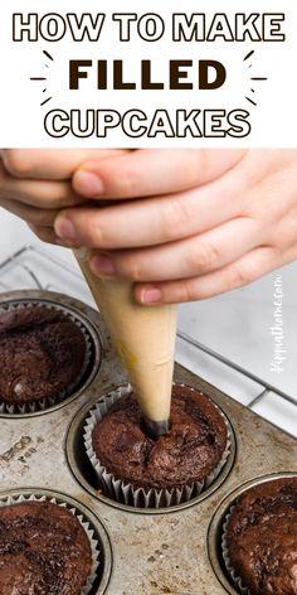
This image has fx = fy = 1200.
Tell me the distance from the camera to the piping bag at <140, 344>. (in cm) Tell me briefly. Somewhere near 52.3cm.
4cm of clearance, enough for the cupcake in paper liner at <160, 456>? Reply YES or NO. NO.
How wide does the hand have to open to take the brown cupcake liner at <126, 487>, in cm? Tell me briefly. About 6.6cm across.
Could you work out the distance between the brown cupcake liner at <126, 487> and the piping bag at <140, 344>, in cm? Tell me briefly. Best guess: 9.8cm.
